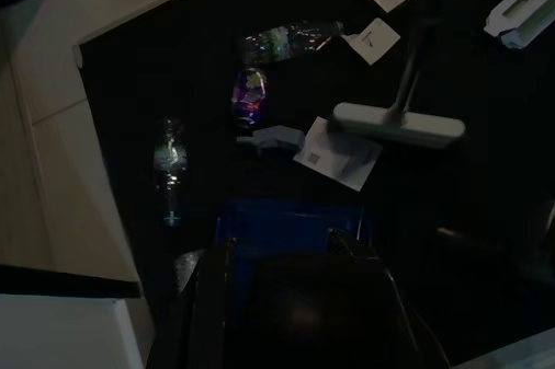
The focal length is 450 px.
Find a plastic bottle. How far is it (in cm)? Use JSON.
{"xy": [280, 43], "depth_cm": 76.0}
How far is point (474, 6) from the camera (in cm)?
74.6
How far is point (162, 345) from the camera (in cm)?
8.0
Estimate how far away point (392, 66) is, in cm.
74.5
